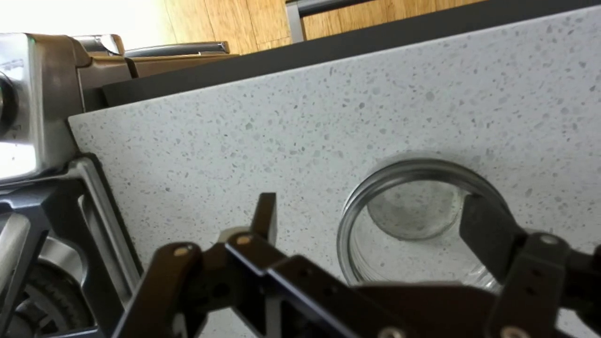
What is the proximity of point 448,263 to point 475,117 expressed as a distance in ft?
0.347

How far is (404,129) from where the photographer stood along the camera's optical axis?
8.71 inches

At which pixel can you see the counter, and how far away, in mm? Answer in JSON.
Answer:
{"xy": [225, 141], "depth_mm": 249}

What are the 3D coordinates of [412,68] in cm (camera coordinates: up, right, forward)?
(6.2, 6.6, 20.8)

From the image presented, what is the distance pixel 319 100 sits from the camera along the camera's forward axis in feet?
0.739

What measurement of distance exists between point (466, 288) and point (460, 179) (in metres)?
0.131

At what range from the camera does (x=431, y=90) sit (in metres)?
0.210

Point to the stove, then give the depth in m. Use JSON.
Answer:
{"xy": [54, 118], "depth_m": 0.262}

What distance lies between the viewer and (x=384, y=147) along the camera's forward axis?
0.228 m

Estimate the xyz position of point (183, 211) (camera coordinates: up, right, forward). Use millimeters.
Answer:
(-33, -96, 277)

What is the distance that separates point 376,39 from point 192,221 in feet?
0.646

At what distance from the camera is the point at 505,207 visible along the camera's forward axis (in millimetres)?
220

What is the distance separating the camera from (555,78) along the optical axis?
195 mm

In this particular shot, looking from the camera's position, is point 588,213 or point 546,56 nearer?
point 546,56

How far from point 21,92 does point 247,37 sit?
94.8 centimetres

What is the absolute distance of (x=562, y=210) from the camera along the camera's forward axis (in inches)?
8.62

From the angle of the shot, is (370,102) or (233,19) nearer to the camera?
(370,102)

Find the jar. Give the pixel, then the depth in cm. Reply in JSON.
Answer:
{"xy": [408, 216], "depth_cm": 24.1}

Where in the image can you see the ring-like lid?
[423, 170]

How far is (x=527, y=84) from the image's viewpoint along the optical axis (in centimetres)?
19.9

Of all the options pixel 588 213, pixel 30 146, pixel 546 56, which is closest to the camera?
pixel 546 56
